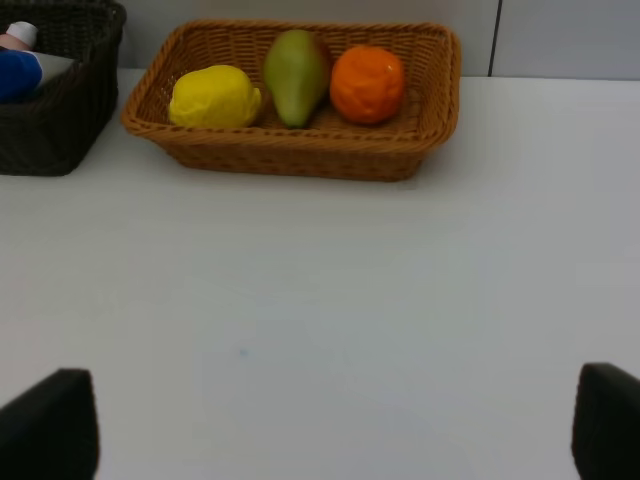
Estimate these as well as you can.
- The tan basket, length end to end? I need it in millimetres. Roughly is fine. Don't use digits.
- Three hundred millimetres
